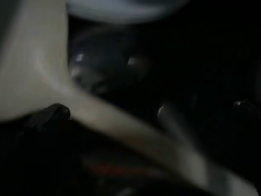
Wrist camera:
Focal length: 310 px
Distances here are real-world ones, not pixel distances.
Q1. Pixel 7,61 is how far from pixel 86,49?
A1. Around 6.3 cm.

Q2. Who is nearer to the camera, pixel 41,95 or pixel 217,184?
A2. Pixel 41,95 is the nearer one.

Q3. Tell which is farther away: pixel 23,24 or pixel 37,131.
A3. Pixel 23,24 is the farther one.

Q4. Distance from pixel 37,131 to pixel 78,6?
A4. Estimated: 10.2 cm.

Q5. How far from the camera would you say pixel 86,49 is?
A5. Pixel 86,49 sits about 18.1 cm away.

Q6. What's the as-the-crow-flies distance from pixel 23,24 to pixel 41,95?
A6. Around 3.1 cm, point to point.

